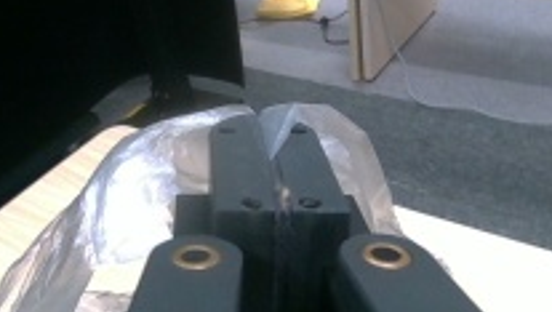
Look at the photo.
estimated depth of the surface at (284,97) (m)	1.81
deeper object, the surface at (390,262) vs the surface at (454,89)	surface at (454,89)
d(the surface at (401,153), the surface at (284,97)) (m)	0.43
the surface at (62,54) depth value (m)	1.44
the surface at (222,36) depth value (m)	1.53
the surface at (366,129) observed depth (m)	1.65
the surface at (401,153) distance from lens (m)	1.55
